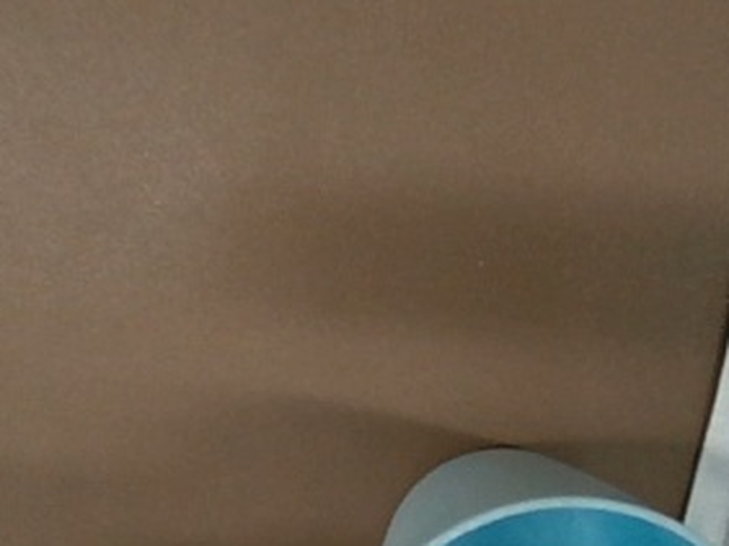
The spot at pixel (125, 146) appears at a camera distance of 24.4cm.
The spot at pixel (624, 197) appears at a camera distance of 24.5cm.
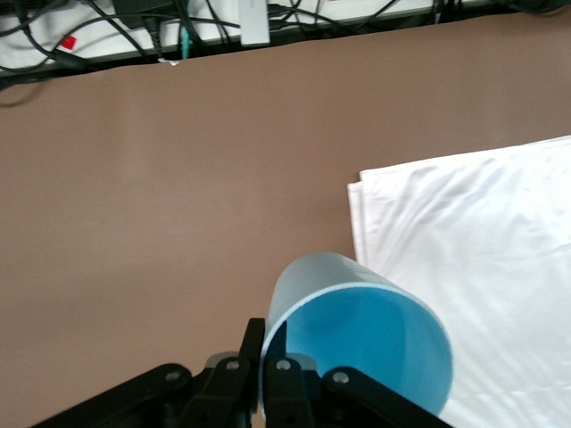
The spot at pixel (1, 186) appears at a camera distance of 48.7cm.
The spot at pixel (547, 252) appears at a camera distance of 48.3cm.
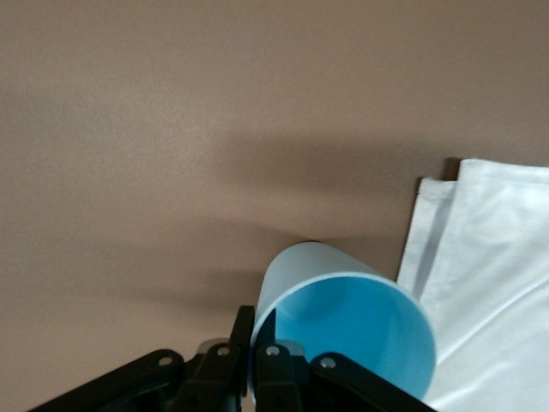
The spot at pixel (112, 141) appears at a camera distance of 19.7cm.
The spot at pixel (147, 294) appears at a camera distance of 21.4cm.
